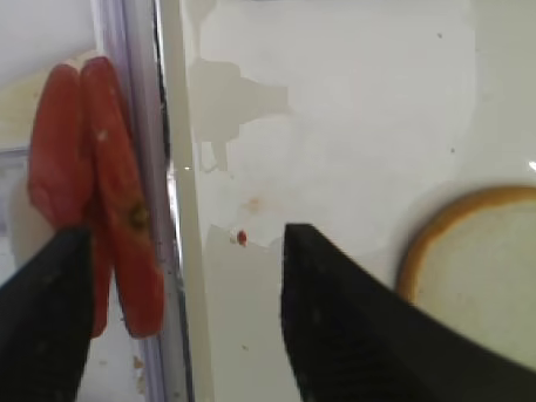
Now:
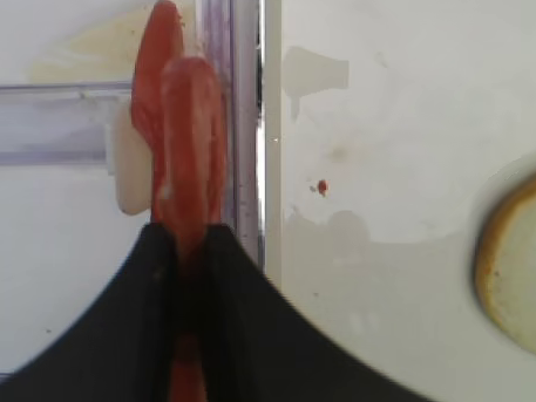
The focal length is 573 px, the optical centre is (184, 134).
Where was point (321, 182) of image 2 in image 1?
[241, 232]
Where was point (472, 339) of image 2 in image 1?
hidden
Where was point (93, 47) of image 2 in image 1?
out of view
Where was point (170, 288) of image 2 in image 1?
on the gripper
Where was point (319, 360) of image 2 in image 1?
on the gripper
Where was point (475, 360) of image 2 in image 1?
hidden
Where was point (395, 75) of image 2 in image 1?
[301, 122]
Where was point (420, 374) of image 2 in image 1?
out of view
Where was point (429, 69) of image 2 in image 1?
[333, 115]
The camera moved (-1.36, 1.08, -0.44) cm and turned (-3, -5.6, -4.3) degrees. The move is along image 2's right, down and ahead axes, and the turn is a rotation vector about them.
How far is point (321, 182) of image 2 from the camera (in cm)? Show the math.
Same point in image 1: (241, 232)
Lens distortion: small
Without the rotation = (241, 232) rotated by (3, 5.6, 4.3) degrees = (291, 209)
Disparity in x = 291 - 321 = -30 px
Pixels from centre = 291 - 184 = 107 px
Depth = (focal length · move right - pixels from centre · move ahead) / disparity = (573 · (-1.36) - 107 · (-0.44)) / (-30) = (-779.28 - (-47.08)) / (-30) = -732.2 / (-30) = 24.4 cm
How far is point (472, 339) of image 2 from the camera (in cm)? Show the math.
Same point in image 1: hidden, so can't triangulate
Depth ≈ 25.0 cm
